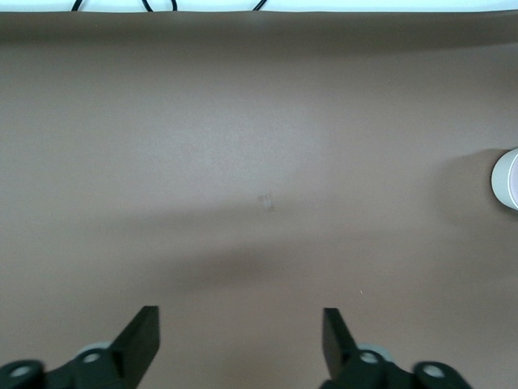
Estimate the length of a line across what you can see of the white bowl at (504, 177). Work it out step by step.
True span ≈ 8.1 cm
Edge pixels: (504, 154), (504, 204)
Apparent span = 204 - 154 = 50 px
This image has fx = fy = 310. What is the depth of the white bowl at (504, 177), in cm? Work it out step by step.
Depth = focal length * true span / apparent span = 310 * 8.1 / 50 = 50.2 cm
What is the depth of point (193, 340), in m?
0.478
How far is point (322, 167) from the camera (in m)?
0.484
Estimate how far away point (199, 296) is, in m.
0.475
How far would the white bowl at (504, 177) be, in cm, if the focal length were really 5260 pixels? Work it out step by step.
Depth = focal length * true span / apparent span = 5260 * 8.1 / 50 = 852.1 cm
